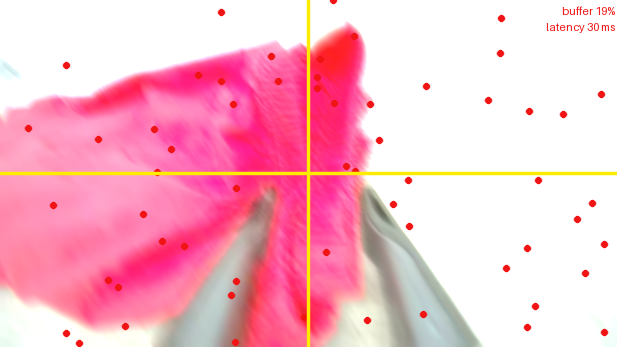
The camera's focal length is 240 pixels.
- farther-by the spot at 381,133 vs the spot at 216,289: 5 cm.
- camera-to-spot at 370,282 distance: 8 cm.
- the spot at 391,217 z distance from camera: 9 cm.
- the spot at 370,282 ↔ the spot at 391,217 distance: 2 cm.
